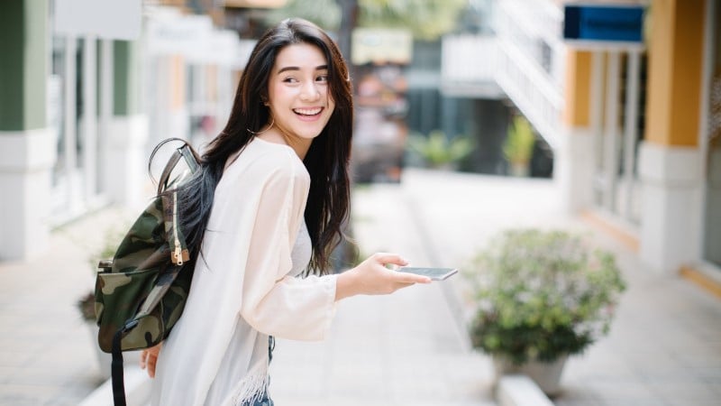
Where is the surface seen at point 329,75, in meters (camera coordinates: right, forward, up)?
(-0.07, 2.19, 0.30)

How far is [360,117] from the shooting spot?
16.2m

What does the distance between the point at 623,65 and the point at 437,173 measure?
30.3 feet

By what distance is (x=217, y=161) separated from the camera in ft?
7.07

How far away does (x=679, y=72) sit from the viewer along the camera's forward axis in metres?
8.74

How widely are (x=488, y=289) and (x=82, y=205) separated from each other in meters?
7.35

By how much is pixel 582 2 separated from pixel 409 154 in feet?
37.5

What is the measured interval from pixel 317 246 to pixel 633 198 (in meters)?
9.46

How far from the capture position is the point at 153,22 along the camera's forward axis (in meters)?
12.3

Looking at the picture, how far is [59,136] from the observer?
413 inches

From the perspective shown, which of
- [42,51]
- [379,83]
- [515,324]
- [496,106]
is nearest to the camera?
[515,324]

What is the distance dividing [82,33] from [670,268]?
668 centimetres

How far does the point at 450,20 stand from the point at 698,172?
12715 mm

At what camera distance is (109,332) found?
204cm

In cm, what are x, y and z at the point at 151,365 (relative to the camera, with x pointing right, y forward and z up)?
(-52, 231, -40)

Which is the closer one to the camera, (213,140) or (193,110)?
(213,140)

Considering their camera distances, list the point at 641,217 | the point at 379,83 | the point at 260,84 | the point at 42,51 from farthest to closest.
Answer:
1. the point at 379,83
2. the point at 641,217
3. the point at 42,51
4. the point at 260,84

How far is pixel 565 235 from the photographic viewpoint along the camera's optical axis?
5.21 m

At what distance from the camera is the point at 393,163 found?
1655 cm

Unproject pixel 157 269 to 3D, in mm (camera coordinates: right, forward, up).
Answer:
(-448, 2053, -146)

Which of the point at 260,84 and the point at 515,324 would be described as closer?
the point at 260,84

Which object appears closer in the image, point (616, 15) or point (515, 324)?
point (515, 324)

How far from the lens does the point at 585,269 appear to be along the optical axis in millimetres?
5004
